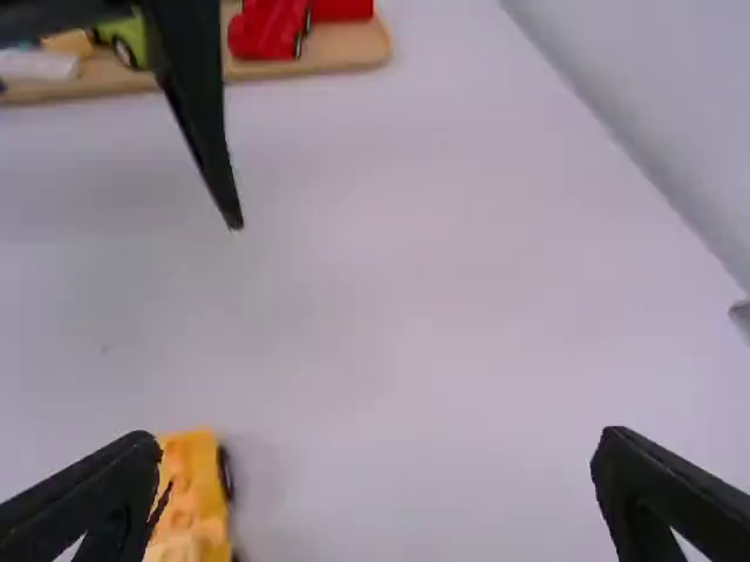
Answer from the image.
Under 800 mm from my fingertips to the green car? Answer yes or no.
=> Yes.
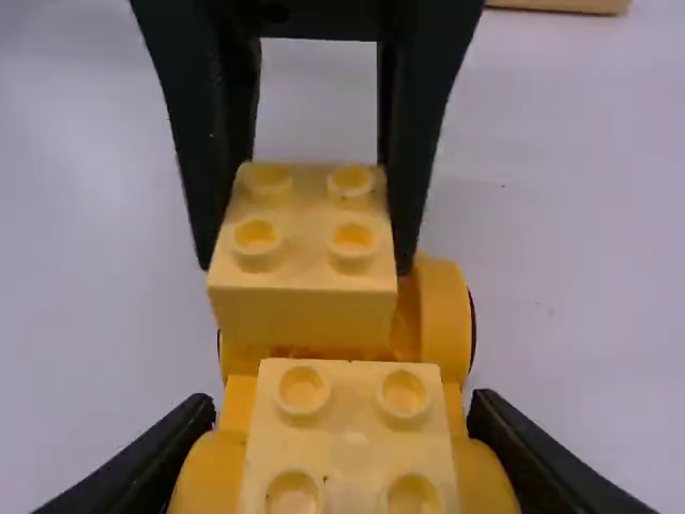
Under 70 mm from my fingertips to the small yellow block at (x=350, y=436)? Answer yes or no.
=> Yes.
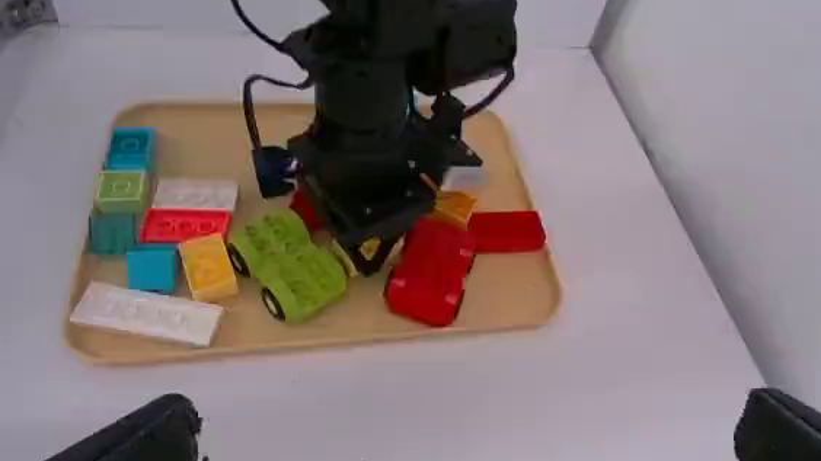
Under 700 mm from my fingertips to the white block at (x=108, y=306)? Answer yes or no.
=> Yes.
